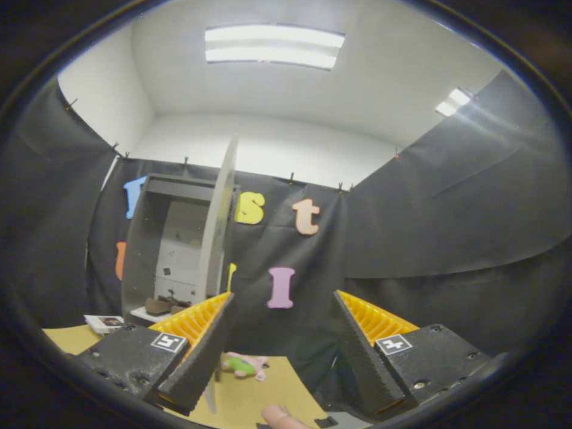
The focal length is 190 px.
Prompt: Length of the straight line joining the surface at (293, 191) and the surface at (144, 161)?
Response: Looks like 116.1 centimetres.

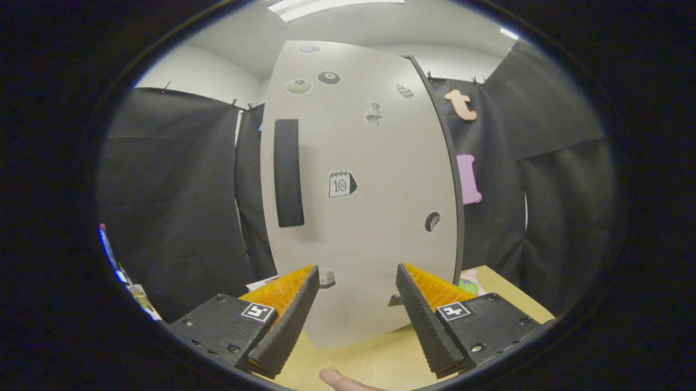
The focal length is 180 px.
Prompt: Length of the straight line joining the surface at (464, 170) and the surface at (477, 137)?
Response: Looks like 24.9 centimetres.

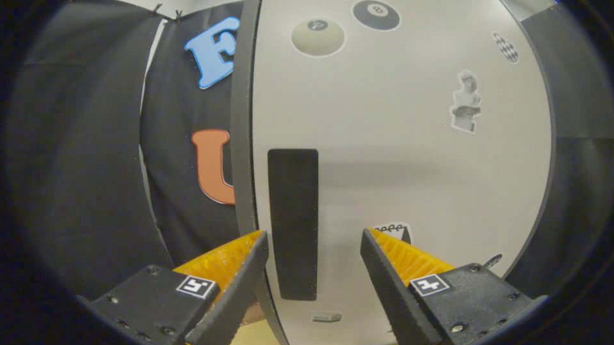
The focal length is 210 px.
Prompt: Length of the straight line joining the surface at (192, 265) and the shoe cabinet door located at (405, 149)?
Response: Looks like 18.8 centimetres.

